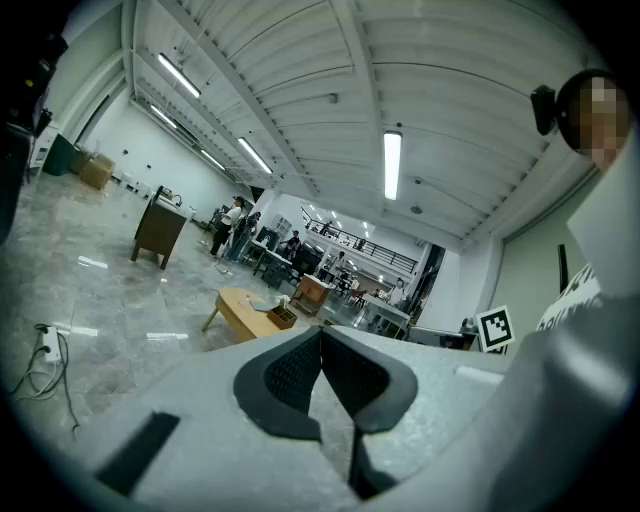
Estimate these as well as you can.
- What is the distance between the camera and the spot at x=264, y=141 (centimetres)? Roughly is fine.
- 288 cm.
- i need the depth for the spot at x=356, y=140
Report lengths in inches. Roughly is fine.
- 74 in.
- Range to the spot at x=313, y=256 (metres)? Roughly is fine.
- 4.51 m.
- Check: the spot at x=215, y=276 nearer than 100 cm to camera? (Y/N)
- N.
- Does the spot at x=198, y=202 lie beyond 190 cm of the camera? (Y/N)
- Y.
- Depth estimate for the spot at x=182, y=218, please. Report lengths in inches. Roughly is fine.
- 58 in.
